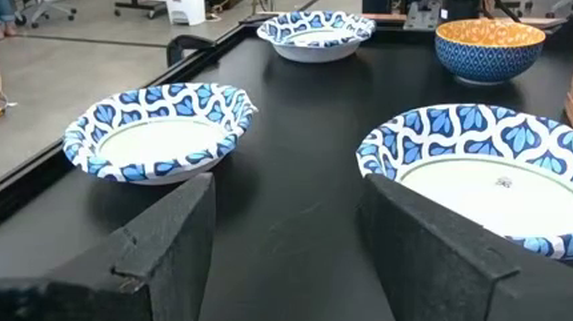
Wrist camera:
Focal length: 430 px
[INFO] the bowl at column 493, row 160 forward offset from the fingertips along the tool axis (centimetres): 22.9
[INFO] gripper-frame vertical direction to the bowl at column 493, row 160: down
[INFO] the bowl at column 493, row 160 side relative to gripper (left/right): right
